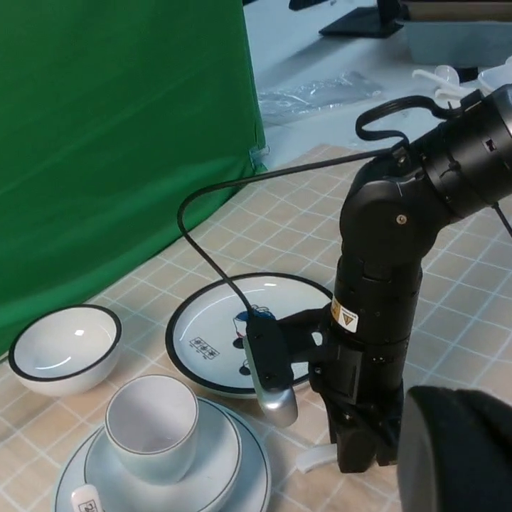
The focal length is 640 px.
Input: Swinging the camera to the left, is the bowl at (63, 354) lost from view earlier or later than the middle of the current shot?
Output: later
Input: Would pulling the bowl at (63, 354) to the left bring it closer to the centre of the photo?
Output: no
